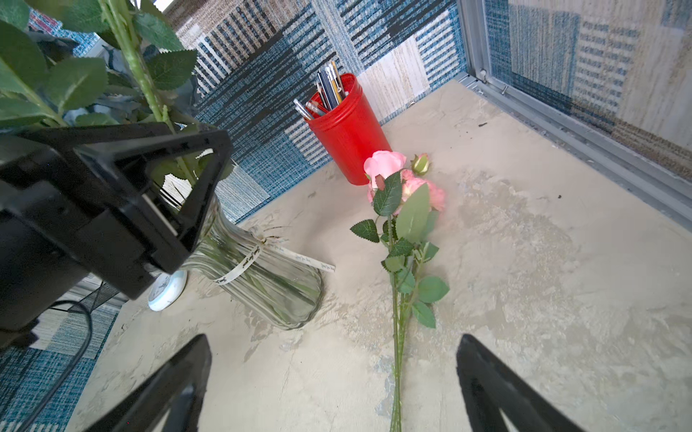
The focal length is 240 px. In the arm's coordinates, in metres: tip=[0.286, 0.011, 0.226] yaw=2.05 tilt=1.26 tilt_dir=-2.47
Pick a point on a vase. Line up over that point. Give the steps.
Vase: pixel (277, 287)
Where the gripper would land: (457, 414)
Gap right in the image ≈ -0.173 m
Gap up in the image ≈ 0.124 m
Image right, in the arm's axes = (cos(yaw), sin(yaw)) = (cos(2.05), sin(2.05)) = (-0.461, 0.887)
Image up, in the arm's axes = (-sin(yaw), cos(yaw)) = (-0.887, -0.461)
Move = gap right × image right + gap up × image up = -0.173 × (-0.461, 0.887) + 0.124 × (-0.887, -0.461) = (-0.030, -0.211) m
Target = tip + move = (0.286, 0.011) + (-0.030, -0.211) = (0.256, -0.200) m
Length of the move = √((-0.030)² + (-0.211)²) = 0.213 m
Lined up already (within 0.02 m)? 0.213 ≥ 0.02, so no
